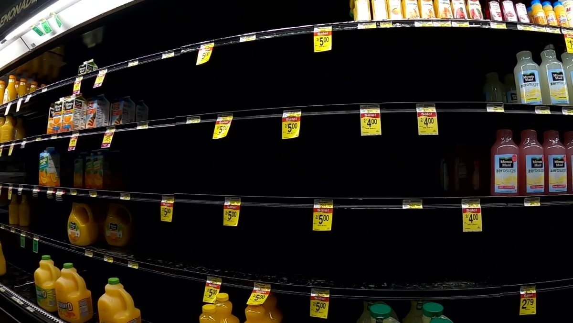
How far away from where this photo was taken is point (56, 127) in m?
2.28

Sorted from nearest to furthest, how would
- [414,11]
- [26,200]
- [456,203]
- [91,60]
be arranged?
[456,203]
[414,11]
[91,60]
[26,200]

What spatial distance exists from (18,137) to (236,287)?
2.92 meters

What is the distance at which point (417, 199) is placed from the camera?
4.13 feet

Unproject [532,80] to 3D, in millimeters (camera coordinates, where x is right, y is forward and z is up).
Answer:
(1188, 1464, 390)

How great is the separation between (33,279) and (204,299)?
219 centimetres

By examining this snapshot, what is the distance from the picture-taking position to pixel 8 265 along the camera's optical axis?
291 centimetres

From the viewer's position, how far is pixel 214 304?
1434 millimetres

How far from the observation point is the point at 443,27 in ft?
4.51

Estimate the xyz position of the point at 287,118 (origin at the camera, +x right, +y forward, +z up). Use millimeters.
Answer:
(5, 1372, 192)

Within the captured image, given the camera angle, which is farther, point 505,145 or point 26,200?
point 26,200

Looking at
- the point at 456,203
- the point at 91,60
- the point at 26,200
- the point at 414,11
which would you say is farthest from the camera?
the point at 26,200

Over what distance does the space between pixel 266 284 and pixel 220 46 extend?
117 cm

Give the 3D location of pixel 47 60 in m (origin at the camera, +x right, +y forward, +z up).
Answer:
(-2.05, 2.60, 0.87)

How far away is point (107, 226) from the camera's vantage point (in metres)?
1.99

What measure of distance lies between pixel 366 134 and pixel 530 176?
80 cm

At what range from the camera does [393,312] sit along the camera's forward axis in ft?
4.42

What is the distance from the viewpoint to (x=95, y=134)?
1937mm

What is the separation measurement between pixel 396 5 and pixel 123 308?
6.96ft

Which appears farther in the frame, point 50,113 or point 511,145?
point 50,113

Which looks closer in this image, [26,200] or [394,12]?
[394,12]

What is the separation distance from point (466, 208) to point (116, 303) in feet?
5.75

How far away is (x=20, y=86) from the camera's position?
9.57 ft
